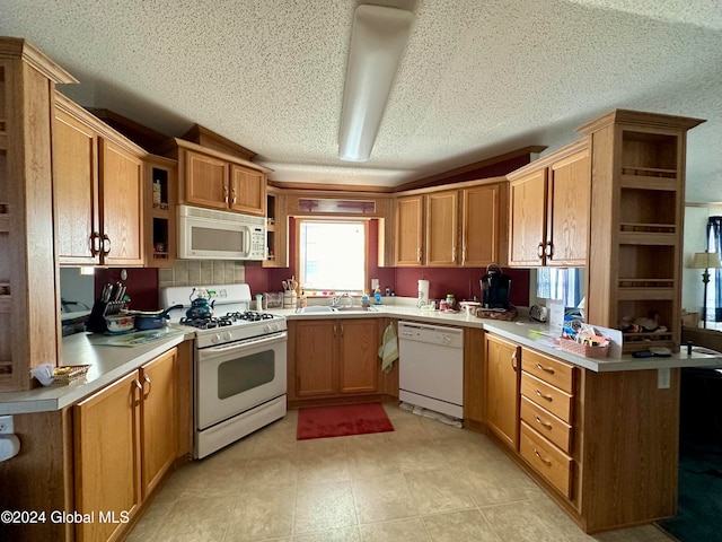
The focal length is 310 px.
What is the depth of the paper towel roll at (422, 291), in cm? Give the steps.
Edges: (423, 279), (422, 307)
Real size ≈ 30.5 cm
Size in pixels = √((423 - 422)² + (307 - 279)²) = 28 px
Distance = focal length × real size / size in pixels = 310 × 30.5 / 28 = 337.7 cm
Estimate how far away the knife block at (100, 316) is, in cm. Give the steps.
Edges: (111, 298), (97, 333)
Real size ≈ 24.1 cm
Size in pixels = √((111 - 97)² + (333 - 298)²) = 38 px
Distance = focal length × real size / size in pixels = 310 × 24.1 / 38 = 196.6 cm
